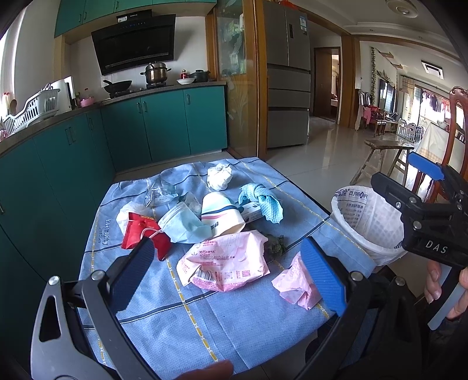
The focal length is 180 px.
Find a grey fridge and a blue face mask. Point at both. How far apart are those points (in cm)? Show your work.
Grey fridge: pixel (288, 42), depth ≈ 140.2 cm
Blue face mask: pixel (179, 223), depth ≈ 25.8 cm
Difference in the image plane ≈ 180.9 cm
Depth difference = 140.2 − 25.8 = 114.4 cm
Distance = √(difference in the image plane² + depth difference²) = √(180.9² + 114.4²) = 214.0 cm
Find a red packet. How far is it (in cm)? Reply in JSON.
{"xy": [140, 226], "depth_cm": 28.2}
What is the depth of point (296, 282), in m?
0.190
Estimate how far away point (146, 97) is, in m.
1.418
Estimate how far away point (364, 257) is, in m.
0.248
